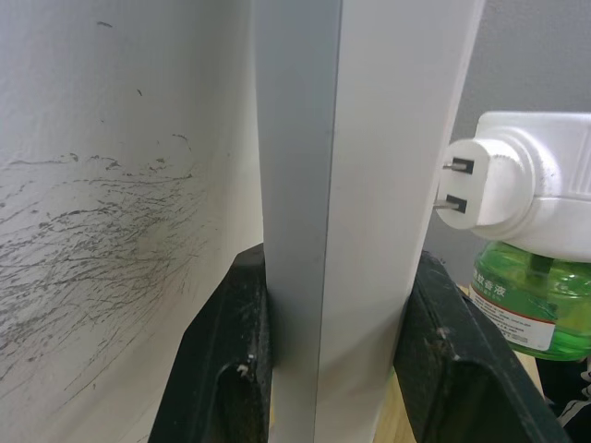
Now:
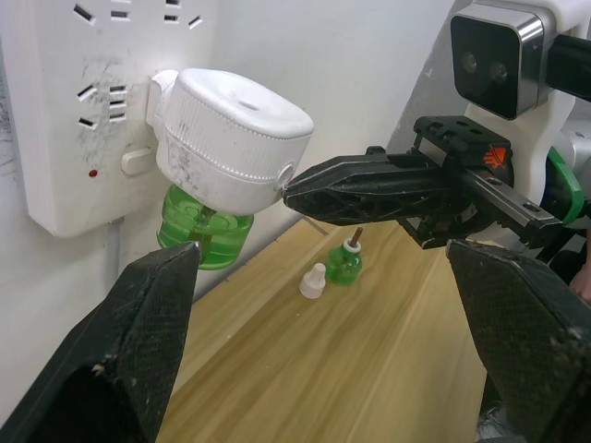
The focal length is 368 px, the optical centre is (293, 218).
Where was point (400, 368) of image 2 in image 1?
out of view
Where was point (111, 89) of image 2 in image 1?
moved
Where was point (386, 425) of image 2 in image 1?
out of view
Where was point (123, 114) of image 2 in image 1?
moved
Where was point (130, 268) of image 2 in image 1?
on the gripper
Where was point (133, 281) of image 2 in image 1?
on the gripper
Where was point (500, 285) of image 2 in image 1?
on the gripper
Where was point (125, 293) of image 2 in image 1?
on the gripper
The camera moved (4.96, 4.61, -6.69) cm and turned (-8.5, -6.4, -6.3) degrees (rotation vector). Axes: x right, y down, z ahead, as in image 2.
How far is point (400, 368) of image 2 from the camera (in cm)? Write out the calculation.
Same point in image 1: out of view, so can't triangulate
Depth ≈ 37.5 cm
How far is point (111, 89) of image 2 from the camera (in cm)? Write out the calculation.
Same point in image 1: it moved, so can't triangulate
Depth ≈ 14.2 cm
